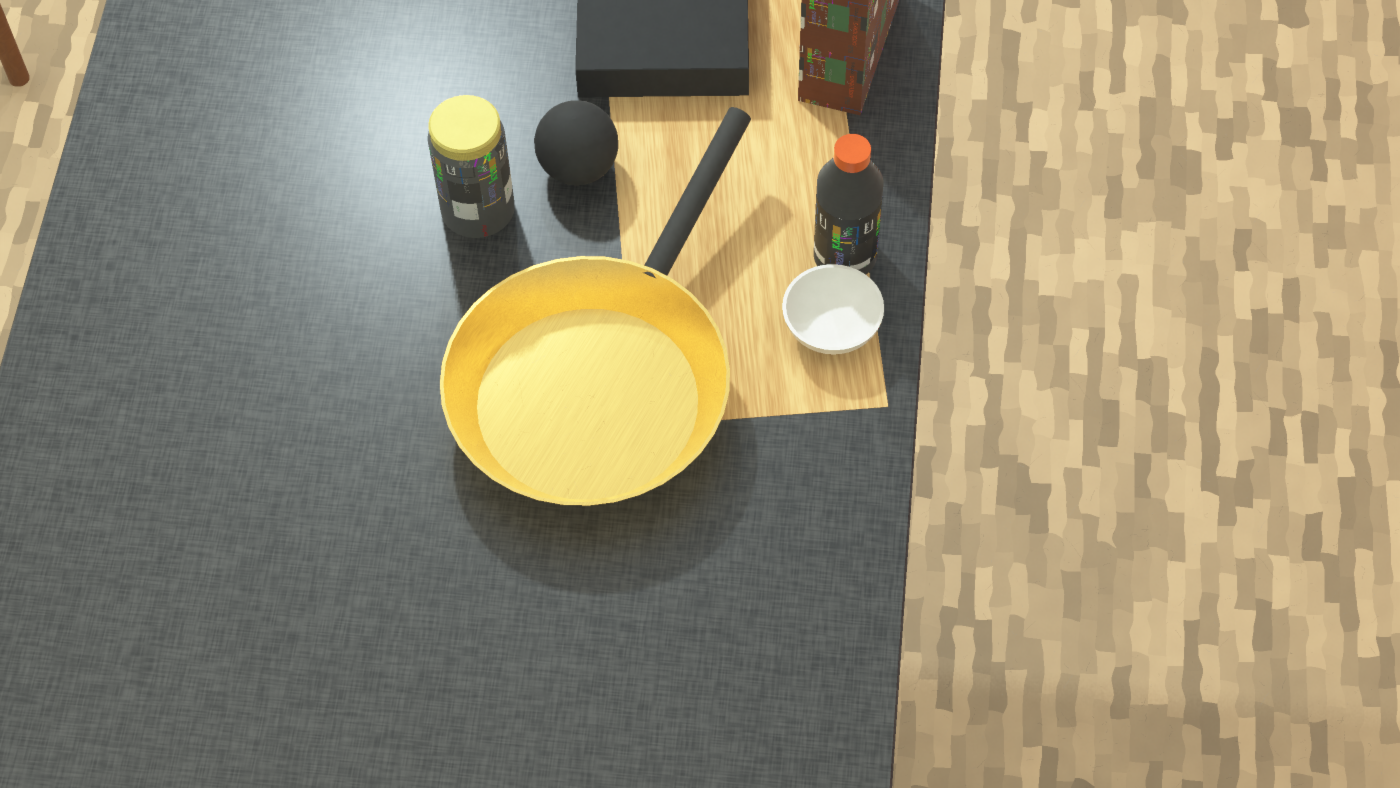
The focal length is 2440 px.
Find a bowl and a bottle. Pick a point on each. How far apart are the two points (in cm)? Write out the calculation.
Bowl: at (833, 309), depth ≈ 209.5 cm
Bottle: at (848, 207), depth ≈ 202.0 cm
Offset in the image plane ≈ 8.2 cm
Depth offset = 209.5 - 202.0 = 7.5 cm
Total distance = √(offset in the image plane² + depth offset²) = √(8.2² + 7.5²) = 11.1 cm
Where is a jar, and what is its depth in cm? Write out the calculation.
Location: (471, 166)
Edges: (434, 173), (508, 159)
Apparent size = √((508 - 434)² + (173 - 159)²) = 75 px
True size ≈ 6.3 cm
Distance from the camera = focal length × true size / apparent size = 2440 × 6.3 / 75 = 205.0 cm
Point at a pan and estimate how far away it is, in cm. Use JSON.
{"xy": [593, 366], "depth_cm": 206.9}
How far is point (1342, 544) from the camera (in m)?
2.918
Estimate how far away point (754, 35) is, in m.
2.252
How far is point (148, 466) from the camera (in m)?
2.031
